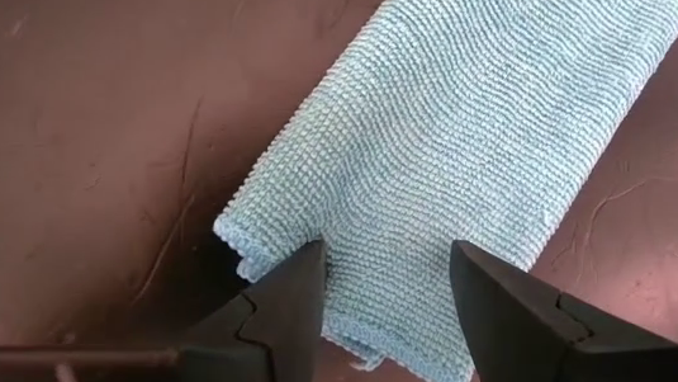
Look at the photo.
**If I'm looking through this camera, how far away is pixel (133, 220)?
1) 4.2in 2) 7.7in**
1)

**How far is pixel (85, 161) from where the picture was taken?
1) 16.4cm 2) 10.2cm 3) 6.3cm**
2)

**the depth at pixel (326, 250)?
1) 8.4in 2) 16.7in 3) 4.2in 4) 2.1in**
3)

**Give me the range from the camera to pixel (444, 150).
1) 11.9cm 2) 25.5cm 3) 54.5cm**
1)

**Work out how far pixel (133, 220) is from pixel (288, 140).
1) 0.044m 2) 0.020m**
1)

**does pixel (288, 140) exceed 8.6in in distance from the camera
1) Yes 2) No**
2)

